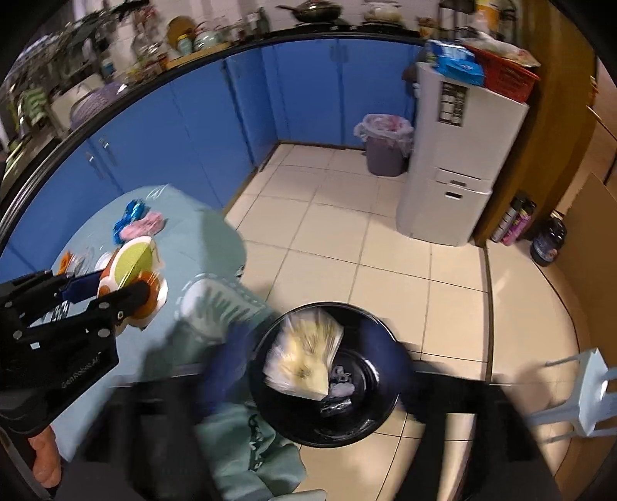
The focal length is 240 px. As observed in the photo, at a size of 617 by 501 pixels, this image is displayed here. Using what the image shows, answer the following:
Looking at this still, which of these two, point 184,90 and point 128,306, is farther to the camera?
point 184,90

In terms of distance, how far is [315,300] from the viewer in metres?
0.855

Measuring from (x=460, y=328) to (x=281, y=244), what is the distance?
31.65 inches

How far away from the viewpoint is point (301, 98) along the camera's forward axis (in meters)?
1.165

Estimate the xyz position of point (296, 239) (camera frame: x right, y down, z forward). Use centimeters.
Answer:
(-4.6, -9.7, 102.6)

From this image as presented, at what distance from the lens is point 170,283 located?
0.238m

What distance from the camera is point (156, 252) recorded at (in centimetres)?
15.0

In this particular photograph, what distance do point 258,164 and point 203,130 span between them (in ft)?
1.703

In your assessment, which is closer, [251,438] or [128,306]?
[128,306]

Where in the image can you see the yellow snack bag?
(305,358)

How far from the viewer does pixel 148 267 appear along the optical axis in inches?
5.64

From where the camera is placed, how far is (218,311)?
0.259m

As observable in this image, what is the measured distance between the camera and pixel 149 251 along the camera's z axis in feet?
0.466

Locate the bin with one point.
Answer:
[370,397]

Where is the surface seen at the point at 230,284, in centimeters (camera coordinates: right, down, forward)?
(-9.7, 2.9, 29.1)

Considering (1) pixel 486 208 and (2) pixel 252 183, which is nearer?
(1) pixel 486 208

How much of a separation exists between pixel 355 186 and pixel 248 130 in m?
0.655

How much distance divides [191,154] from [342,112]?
0.874m

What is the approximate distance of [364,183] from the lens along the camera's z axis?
119.8cm
